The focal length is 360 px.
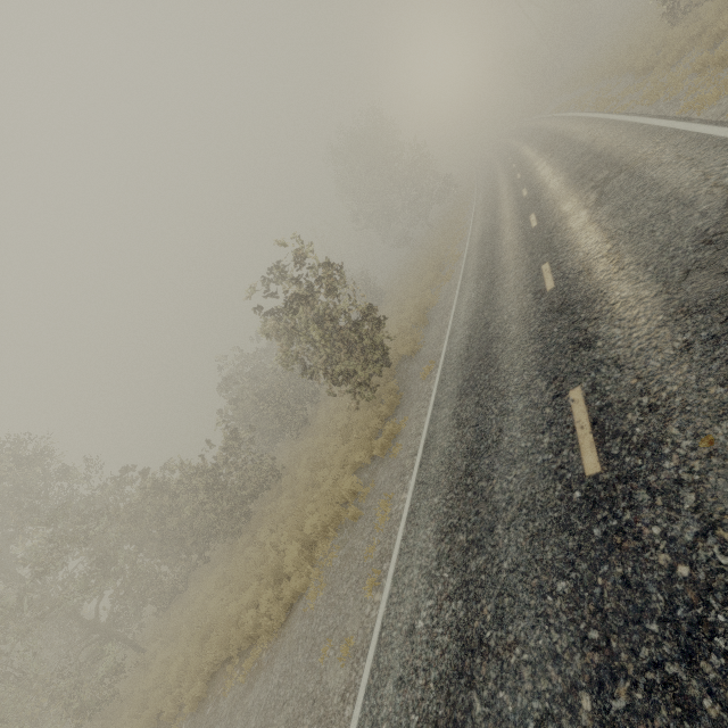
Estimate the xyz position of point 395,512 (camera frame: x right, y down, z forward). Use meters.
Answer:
(0.64, 3.03, 7.43)

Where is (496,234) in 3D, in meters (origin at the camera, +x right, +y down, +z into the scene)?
(5.54, -5.40, 15.21)

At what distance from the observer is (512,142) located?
34406mm

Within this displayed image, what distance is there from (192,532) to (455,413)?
15.3 meters

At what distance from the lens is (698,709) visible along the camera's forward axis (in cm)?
231

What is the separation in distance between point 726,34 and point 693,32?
2177 mm

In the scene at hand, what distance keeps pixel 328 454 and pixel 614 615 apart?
11324 millimetres

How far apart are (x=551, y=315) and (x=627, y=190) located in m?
3.85

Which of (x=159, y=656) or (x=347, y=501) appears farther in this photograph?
(x=159, y=656)

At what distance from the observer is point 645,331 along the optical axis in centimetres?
483

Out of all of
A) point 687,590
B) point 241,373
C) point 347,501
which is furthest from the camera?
point 241,373

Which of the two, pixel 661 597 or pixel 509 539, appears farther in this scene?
pixel 509 539

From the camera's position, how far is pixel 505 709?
3.20 metres

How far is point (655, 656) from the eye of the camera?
2.63m

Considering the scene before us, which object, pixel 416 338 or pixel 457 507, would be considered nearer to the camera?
pixel 457 507

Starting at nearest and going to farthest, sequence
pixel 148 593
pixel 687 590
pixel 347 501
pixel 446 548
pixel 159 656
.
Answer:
pixel 687 590
pixel 446 548
pixel 347 501
pixel 159 656
pixel 148 593

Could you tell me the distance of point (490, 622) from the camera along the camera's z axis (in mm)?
3861

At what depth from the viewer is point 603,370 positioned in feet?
16.3

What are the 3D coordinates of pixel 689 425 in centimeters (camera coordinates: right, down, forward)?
(317, 60, 354)

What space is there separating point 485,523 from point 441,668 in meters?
1.67

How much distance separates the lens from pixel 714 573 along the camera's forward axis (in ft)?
8.79

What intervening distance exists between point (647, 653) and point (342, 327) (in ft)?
30.7

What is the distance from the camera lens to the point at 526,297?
8602mm
